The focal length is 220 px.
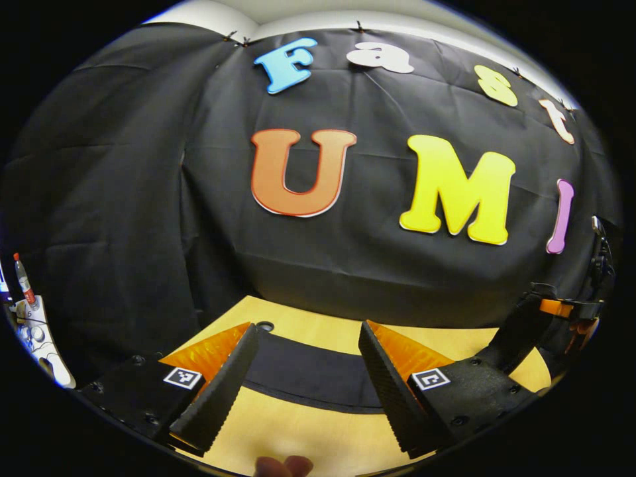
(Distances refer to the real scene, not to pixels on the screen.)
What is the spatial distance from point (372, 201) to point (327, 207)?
0.392 ft

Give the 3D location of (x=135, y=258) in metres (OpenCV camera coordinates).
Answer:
(-0.557, 0.064, 0.466)

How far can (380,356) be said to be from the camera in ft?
0.31

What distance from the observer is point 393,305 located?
56.1 cm

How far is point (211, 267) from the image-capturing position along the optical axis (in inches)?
27.05

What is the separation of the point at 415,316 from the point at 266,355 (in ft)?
1.45

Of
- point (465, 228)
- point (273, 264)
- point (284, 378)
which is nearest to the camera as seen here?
point (284, 378)

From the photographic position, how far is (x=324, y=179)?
0.54 m

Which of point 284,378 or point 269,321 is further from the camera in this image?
point 269,321

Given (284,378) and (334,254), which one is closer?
(284,378)

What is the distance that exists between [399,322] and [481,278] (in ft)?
0.97

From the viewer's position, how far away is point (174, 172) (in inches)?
21.54

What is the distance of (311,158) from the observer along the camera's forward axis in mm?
542

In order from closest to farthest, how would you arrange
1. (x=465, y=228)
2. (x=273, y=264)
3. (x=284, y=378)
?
(x=284, y=378), (x=465, y=228), (x=273, y=264)

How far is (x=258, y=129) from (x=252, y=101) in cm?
14.3

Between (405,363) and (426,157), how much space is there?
0.52m

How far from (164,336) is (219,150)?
76.8 cm

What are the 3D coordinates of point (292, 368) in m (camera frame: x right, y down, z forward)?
(-0.055, 0.322, 0.381)

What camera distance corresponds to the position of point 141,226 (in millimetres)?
475

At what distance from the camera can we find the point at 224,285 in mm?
713

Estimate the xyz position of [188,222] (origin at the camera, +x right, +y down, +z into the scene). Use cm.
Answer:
(-43.4, -6.4, 61.5)

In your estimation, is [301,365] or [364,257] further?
[364,257]

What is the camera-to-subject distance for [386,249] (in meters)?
0.52
